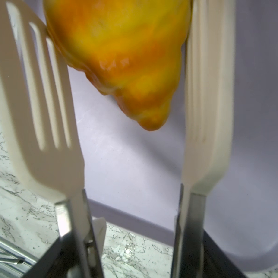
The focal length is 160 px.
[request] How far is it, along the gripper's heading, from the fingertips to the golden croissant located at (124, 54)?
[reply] 17mm
